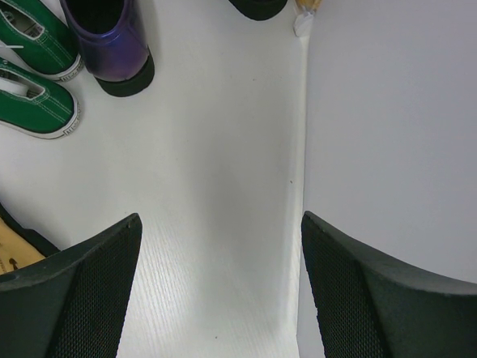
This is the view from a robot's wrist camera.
Input: By how much, and which way, is the sneaker @ [11, 15] off to the side of the gripper? In cm, please. Round it. Use signs: + is right.
Output: -23
Input: How far to go forward till I'm level with the sneaker @ [11, 15]? In cm, please. Round it.
Output: 28
Input: How far forward of the tool tip is the purple shoe @ [101, 14], along the tool axis? In cm, please. Round it.
Output: 25
Input: For the next grasp on the purple shoe @ [101, 14], shift left or shift right?
Output: left
